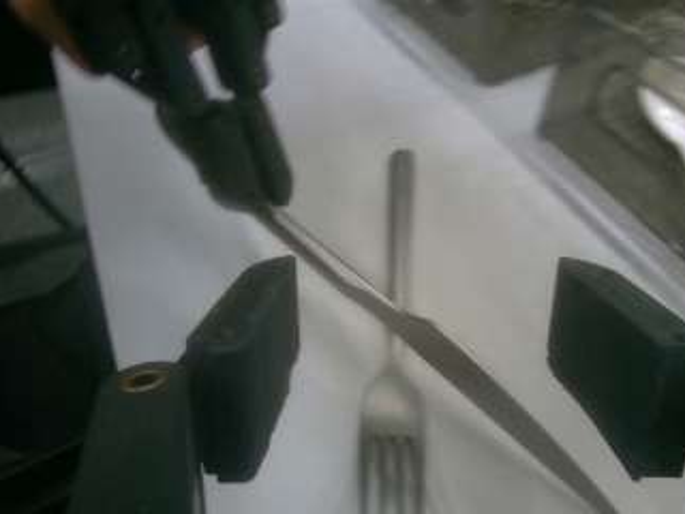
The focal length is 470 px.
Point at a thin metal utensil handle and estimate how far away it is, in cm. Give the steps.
Position in the image: (424, 337)
Opposite edges: (269, 206), (596, 486)
Size in the image = √((596 − 269)² + (486 − 206)²) = 430 px
Actual size ≈ 15.8 cm
Distance = focal length × actual size / size in the image = 470 × 15.8 / 430 = 17.3 cm
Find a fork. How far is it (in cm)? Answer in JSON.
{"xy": [390, 437], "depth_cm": 16.7}
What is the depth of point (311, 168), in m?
0.254
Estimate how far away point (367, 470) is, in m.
0.162
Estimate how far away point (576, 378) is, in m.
0.088
